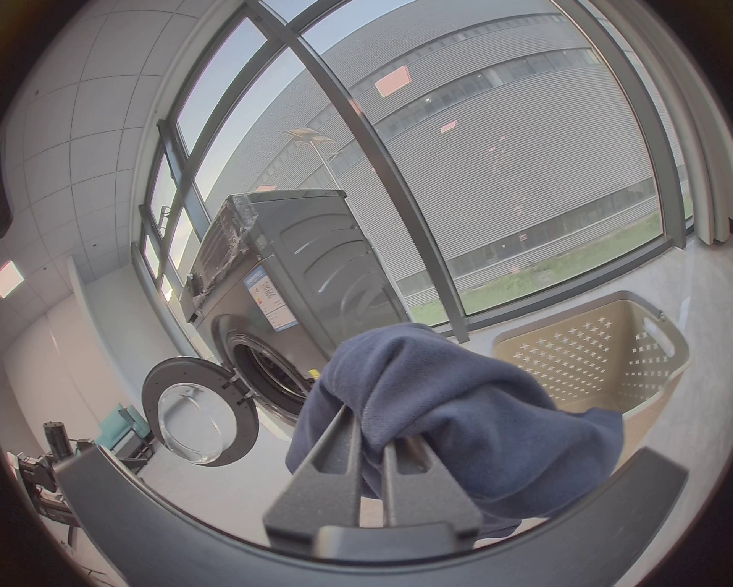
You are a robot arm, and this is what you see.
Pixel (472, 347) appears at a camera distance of 862 mm.
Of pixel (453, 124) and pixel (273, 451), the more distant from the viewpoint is pixel (273, 451).
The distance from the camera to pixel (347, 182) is 910 mm.
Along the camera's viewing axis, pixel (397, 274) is 1047 mm out.
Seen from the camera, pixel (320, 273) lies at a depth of 379 mm.
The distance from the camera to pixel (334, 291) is 393 mm.
